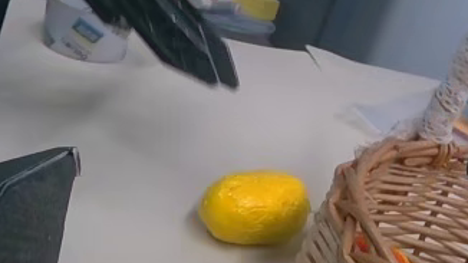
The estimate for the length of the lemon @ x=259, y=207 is 6.9 centimetres.
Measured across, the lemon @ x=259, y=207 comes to 4.4 centimetres.
